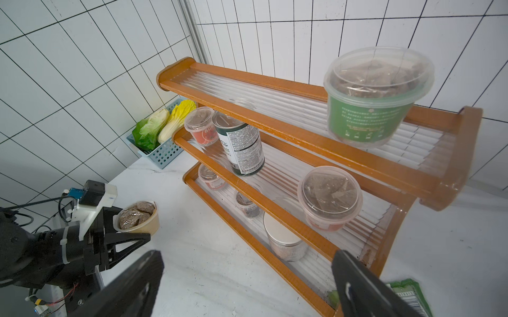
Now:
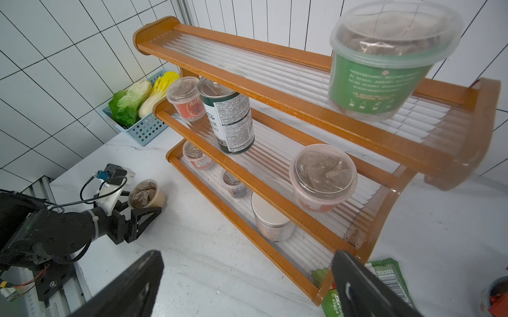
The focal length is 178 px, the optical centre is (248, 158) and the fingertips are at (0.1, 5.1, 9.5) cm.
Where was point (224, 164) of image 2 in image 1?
[236, 185]
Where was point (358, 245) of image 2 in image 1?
[369, 263]
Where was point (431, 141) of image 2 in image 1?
[426, 165]
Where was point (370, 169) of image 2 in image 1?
[378, 187]
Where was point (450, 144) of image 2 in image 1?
[439, 168]
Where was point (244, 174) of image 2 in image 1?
[255, 195]
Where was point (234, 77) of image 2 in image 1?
[243, 110]
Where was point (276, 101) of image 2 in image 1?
[281, 132]
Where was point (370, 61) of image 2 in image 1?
[357, 102]
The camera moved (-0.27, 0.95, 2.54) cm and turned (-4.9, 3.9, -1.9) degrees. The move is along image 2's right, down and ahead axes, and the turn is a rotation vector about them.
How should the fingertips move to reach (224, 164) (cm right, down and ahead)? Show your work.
In image 1: (236, 185)
Lens distortion: small
Without the rotation = (236, 185) rotated by (4.9, -3.9, 1.9) degrees = (223, 169)
Parallax in y = 169 - 164 = 5 px, too small to triangulate
Estimated depth ~ 32.3 cm
Right of the camera = (x - centre x) * depth / focal length = (224 - 248) * 32.3 / 178 = -4.4 cm
Down from the camera = (y - centre y) * depth / focal length = (164 - 158) * 32.3 / 178 = 1.1 cm
Offset = (right, down, depth) - fingertips = (-4.4, 1.1, 32.3) - (0.1, 5.1, 9.5) = (-4.5, -4.0, 22.8) cm
Between the fingers? no
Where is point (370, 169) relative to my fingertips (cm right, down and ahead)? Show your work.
In image 1: (378, 187)
Lens distortion: small
Without the rotation = (378, 187) rotated by (4.9, -3.9, 1.9) degrees = (358, 174)
Parallax in x = 358 - 370 = -12 px
Pixels from centre = 358 - 248 = 110 px
Depth = (focal length * move right - pixels from centre * move ahead) / parallax = (178 * (-0.27) - 110 * 2.54) / (-12) = (-48.06 - 279.4) / (-12) = -327.46 / (-12) = 27.3 cm
Right of the camera ~ 18.9 cm
Down from the camera ~ 1.5 cm
Offset = (right, down, depth) - fingertips = (18.9, 1.5, 27.3) - (0.1, 5.1, 9.5) = (18.8, -3.6, 17.8) cm
Between the fingers? no
